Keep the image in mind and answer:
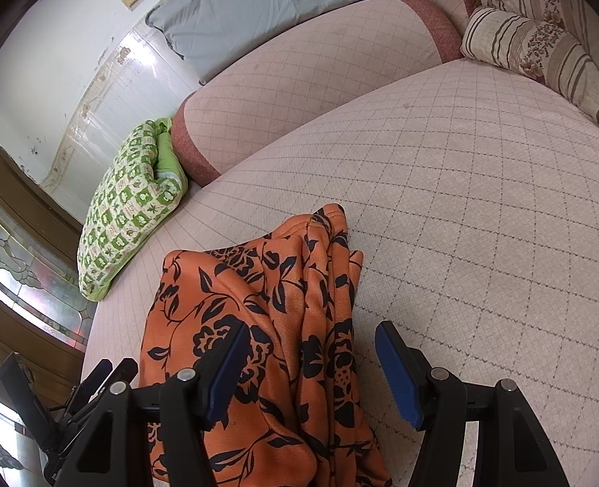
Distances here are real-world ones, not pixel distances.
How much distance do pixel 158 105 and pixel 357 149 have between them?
2.659 ft

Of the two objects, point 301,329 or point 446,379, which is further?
point 301,329

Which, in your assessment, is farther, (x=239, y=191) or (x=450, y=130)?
(x=239, y=191)

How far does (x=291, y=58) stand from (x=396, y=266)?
504 millimetres

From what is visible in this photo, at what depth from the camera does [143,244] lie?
1.952ft

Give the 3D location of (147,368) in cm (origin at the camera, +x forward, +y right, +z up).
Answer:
(19.1, -15.3, -12.0)

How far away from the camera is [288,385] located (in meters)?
0.133

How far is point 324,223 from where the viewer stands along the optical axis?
211mm

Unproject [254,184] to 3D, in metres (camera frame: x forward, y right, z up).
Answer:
(0.423, -0.079, 0.102)

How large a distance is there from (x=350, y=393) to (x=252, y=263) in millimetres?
137

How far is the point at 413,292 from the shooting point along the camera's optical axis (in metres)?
0.175

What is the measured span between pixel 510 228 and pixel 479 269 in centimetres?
5.0

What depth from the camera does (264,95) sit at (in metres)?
0.485

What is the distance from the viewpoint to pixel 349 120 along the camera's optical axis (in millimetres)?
390

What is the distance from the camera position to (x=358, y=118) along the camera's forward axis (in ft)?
1.246

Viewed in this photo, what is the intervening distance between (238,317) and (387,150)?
262 millimetres

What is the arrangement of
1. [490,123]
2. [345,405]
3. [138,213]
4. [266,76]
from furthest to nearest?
[138,213], [266,76], [490,123], [345,405]

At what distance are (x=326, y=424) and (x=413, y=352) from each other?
2.77 inches

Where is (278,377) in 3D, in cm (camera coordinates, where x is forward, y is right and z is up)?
(13.6, -1.4, -8.1)

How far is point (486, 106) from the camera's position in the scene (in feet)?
0.773

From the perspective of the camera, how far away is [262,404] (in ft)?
0.404

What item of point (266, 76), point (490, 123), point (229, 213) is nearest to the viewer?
point (490, 123)

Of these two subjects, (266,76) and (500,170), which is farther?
(266,76)
